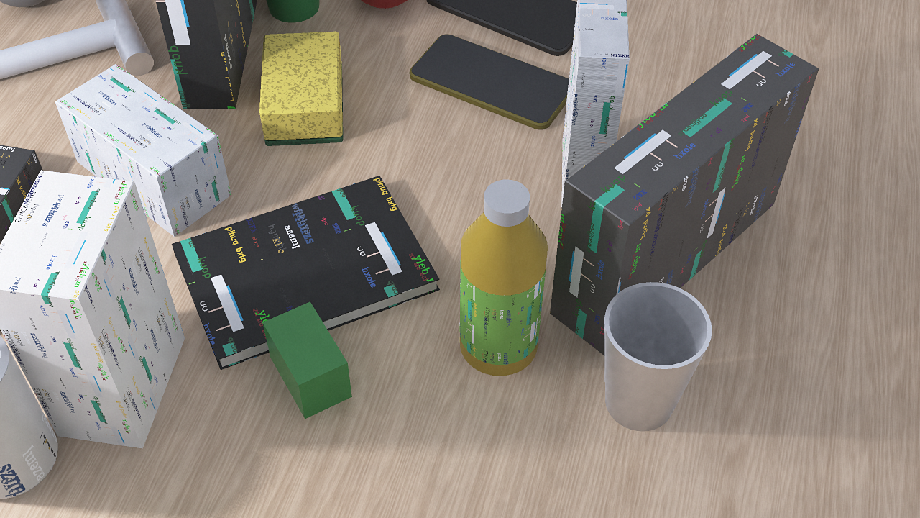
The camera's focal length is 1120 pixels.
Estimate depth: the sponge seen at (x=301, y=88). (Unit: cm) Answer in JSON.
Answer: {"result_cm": 98.0}
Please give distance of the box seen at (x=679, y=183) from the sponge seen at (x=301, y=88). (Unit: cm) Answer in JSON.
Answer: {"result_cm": 37.7}
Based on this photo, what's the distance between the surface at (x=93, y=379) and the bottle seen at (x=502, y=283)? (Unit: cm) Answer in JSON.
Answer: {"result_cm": 27.7}
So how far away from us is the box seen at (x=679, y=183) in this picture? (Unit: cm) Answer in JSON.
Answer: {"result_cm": 75.8}
